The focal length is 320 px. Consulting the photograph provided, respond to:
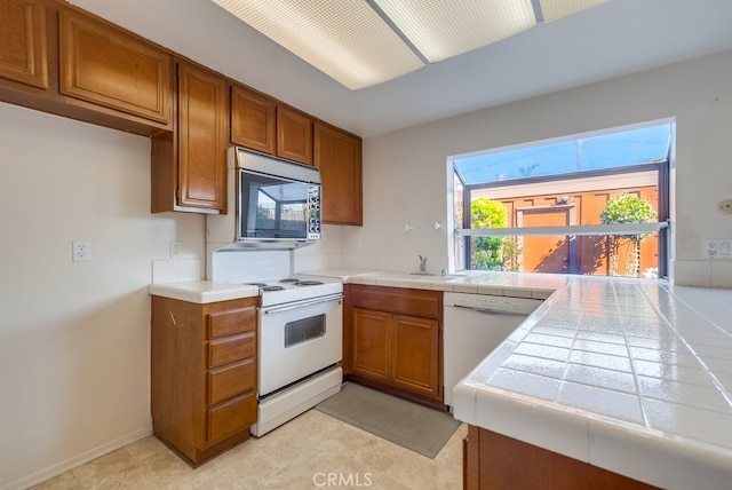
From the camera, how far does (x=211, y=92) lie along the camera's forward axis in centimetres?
198

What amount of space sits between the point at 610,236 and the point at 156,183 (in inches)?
120

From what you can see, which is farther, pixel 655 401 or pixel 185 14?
pixel 185 14

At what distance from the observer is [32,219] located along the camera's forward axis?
5.14 feet

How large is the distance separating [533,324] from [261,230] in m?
1.72

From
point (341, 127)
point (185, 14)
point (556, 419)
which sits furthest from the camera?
point (341, 127)

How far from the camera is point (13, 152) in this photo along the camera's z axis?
152cm

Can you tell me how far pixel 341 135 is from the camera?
2.98 m

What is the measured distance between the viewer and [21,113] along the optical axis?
1533 millimetres

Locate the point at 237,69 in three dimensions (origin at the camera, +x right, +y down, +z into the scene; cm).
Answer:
(-79, -107, 198)

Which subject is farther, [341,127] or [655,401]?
[341,127]

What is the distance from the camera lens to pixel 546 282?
2146mm

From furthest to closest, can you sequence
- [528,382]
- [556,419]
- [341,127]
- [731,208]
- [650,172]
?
[341,127] > [650,172] > [731,208] > [528,382] > [556,419]

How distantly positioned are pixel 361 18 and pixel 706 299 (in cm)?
193

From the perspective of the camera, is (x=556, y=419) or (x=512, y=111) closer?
(x=556, y=419)

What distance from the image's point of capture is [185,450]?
1.73 m

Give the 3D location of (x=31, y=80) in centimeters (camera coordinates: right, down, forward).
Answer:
(-139, -68, 135)

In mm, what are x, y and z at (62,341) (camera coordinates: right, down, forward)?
(-1550, 493, 1655)

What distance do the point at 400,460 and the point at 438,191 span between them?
1.98 metres

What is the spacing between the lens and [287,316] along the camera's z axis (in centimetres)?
206

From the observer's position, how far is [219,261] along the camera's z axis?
2230 millimetres

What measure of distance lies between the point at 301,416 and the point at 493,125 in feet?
8.30

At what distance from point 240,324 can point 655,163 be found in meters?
2.88
